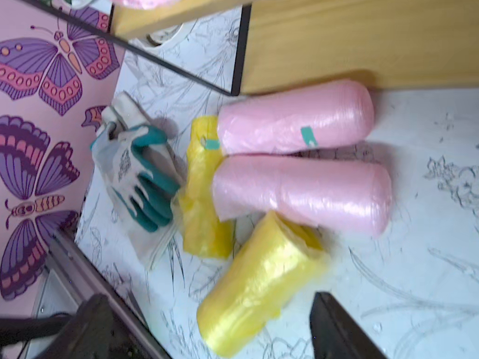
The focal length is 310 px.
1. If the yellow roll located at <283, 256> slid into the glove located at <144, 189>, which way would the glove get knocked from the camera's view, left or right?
Left.
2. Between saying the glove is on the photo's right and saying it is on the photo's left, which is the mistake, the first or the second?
The first.
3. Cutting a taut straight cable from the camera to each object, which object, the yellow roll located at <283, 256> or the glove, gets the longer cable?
The glove.
